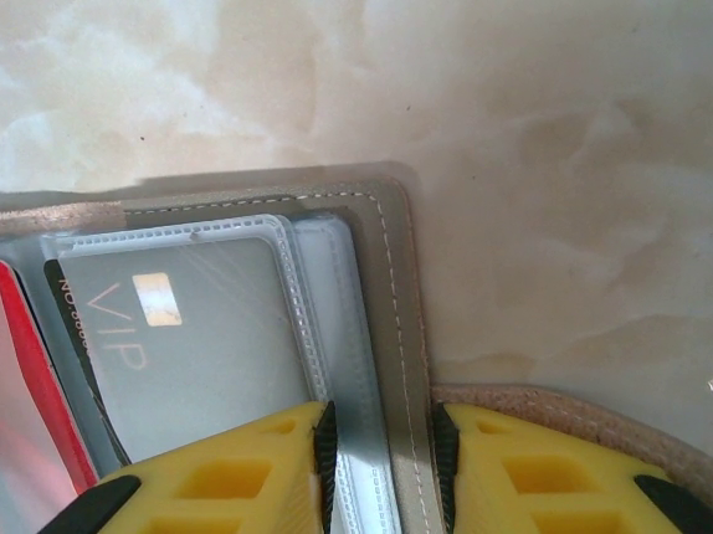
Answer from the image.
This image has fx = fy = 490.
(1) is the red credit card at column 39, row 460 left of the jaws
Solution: yep
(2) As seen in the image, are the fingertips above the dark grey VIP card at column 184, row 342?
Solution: nope
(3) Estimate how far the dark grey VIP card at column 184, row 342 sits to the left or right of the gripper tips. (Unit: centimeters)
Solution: 4.2 cm left
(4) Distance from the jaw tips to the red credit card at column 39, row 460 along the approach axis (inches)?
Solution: about 0.8 in
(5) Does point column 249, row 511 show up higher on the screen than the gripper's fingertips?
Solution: nope
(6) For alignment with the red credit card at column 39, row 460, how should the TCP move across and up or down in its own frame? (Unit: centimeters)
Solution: 9.1 cm left / 3.4 cm down
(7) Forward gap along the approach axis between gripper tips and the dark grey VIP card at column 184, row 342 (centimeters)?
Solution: about 1.2 cm
